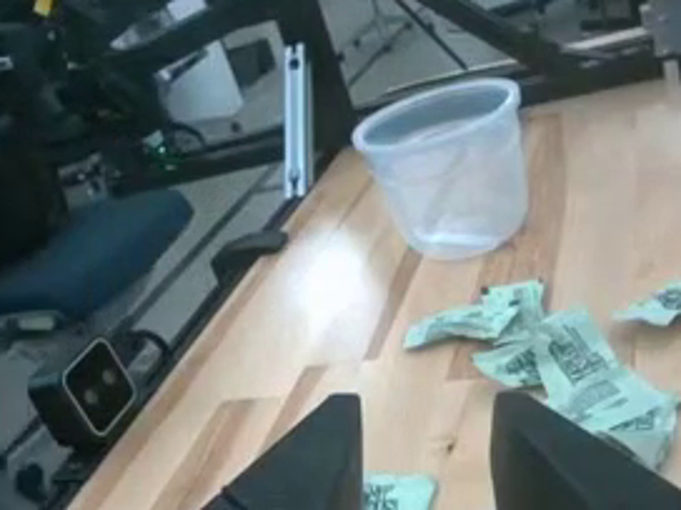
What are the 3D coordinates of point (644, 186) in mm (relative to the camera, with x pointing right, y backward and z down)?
(191, -507, -43)

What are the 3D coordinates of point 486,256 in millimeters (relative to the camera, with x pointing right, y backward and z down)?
(89, -494, 1)

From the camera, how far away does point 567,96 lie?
28.12 inches

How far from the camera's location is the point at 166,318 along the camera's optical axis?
1.867 ft

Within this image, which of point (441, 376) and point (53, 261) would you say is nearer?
point (441, 376)

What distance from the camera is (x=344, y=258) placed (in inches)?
22.13

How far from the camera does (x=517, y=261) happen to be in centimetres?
47.5

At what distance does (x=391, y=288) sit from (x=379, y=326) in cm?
4.2

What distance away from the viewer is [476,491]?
31.7 centimetres

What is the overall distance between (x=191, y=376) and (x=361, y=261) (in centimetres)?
14.0

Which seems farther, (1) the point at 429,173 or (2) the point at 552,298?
(1) the point at 429,173

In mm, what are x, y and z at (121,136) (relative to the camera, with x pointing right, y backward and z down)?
(-236, -885, -128)

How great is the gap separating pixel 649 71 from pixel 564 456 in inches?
26.47

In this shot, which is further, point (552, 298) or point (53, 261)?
point (53, 261)

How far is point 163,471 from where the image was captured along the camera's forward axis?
15.79 inches

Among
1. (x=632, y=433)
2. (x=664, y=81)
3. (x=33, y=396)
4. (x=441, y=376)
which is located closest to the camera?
(x=632, y=433)

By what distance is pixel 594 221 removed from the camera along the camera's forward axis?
0.49 metres

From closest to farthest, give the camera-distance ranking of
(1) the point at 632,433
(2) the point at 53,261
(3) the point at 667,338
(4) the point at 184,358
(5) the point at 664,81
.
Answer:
(1) the point at 632,433 < (3) the point at 667,338 < (4) the point at 184,358 < (5) the point at 664,81 < (2) the point at 53,261

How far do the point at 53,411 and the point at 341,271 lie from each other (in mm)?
207

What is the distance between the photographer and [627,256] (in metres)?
0.44

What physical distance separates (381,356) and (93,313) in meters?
1.30

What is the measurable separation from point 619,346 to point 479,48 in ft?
1.62

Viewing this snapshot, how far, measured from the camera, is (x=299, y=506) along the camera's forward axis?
0.07 metres
